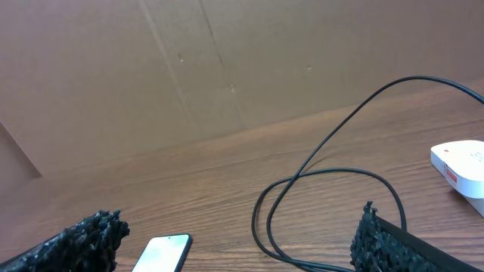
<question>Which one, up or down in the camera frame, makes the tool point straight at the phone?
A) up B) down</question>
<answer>B</answer>
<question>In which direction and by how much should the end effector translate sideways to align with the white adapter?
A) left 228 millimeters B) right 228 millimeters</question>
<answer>B</answer>
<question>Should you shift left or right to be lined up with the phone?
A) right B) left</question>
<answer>B</answer>
